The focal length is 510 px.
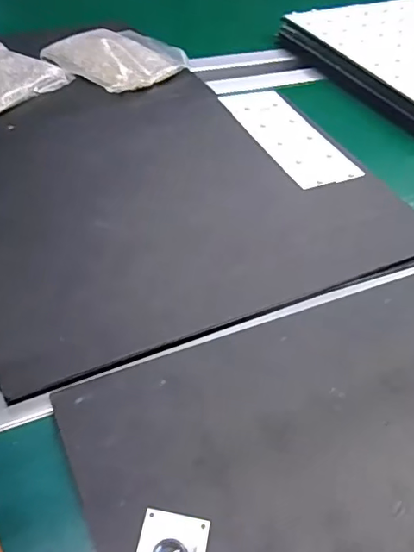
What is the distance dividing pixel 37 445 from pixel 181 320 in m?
0.162

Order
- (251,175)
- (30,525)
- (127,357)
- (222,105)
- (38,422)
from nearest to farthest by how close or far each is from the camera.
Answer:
1. (30,525)
2. (38,422)
3. (127,357)
4. (251,175)
5. (222,105)

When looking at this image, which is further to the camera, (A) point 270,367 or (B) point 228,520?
(A) point 270,367

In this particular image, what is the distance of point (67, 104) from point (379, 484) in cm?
59.9

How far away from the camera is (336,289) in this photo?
1.645 ft

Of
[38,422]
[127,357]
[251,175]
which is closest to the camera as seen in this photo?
[38,422]

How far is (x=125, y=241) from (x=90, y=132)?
208 millimetres

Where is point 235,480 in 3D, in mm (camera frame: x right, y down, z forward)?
(21, 151, 373)

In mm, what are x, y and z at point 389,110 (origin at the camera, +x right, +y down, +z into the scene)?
(281, -255, 806)

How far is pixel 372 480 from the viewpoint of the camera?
38.0 centimetres

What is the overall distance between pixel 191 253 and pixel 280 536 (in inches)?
10.82

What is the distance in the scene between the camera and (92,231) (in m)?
0.519

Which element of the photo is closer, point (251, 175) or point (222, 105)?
point (251, 175)

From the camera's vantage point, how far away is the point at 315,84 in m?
0.879

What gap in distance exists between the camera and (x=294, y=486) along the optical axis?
375 millimetres

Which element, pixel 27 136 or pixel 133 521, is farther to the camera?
pixel 27 136

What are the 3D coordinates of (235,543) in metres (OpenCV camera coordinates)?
(0.019, 0.181, 0.340)

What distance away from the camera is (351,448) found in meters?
0.397

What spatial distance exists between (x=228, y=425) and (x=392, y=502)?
13.0cm

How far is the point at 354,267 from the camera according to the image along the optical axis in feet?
1.702

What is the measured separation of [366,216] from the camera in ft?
1.886

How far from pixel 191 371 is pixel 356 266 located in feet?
0.675

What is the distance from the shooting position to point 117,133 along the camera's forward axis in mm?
658
